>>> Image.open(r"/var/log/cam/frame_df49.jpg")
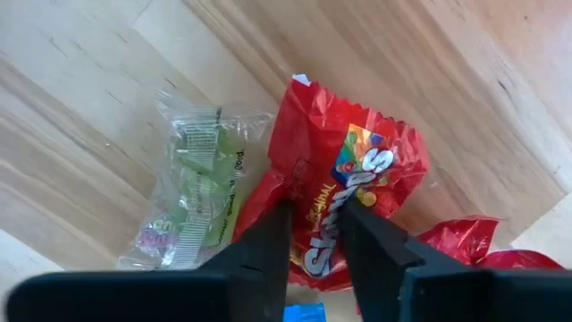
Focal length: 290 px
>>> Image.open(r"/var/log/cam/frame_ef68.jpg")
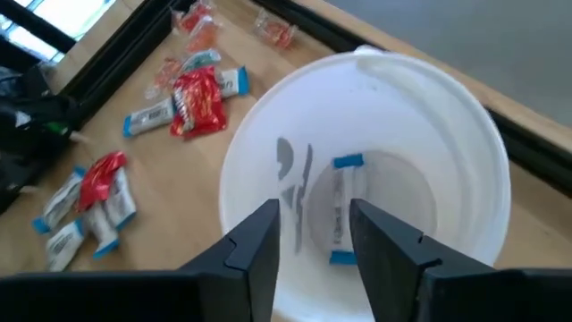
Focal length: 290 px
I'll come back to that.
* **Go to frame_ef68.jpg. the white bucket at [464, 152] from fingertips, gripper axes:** Right by 8 cm; up by 0 cm; forward by 6 cm.
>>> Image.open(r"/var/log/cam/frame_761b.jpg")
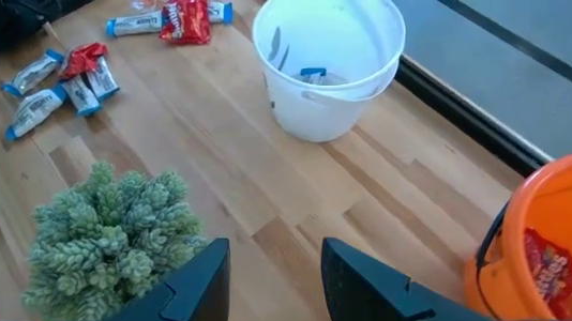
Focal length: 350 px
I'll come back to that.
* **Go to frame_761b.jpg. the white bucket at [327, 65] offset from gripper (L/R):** Right by 9 cm.
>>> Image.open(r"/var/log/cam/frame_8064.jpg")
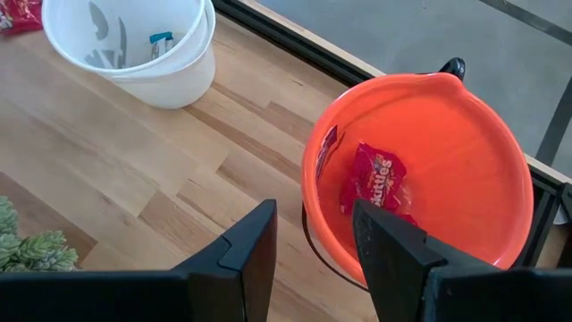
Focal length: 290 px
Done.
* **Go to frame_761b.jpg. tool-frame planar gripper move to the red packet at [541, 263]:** Right by 26 cm; down by 12 cm.
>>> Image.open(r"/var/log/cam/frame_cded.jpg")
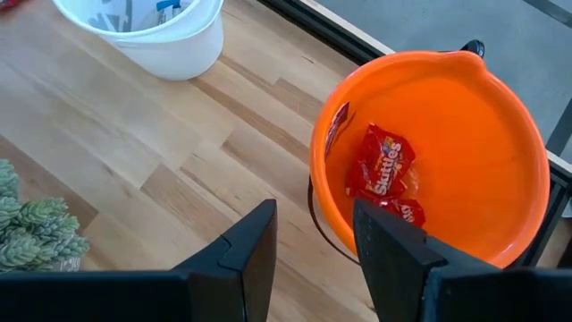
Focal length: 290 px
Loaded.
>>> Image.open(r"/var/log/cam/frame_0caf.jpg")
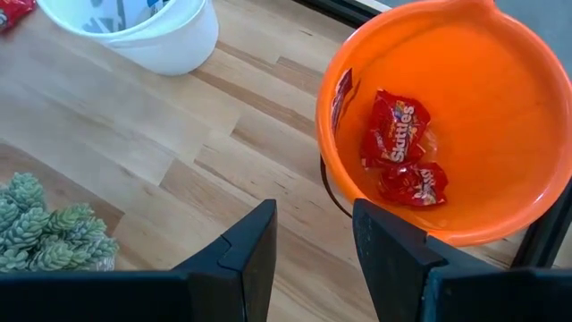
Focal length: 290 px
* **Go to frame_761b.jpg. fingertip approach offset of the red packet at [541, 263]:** 18 cm.
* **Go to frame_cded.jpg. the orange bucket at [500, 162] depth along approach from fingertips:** 12 cm.
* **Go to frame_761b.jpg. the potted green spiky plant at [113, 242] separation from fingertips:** 17 cm.
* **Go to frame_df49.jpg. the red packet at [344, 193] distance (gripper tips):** 2 cm.
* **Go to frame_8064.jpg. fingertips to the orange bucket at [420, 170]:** 24 cm.
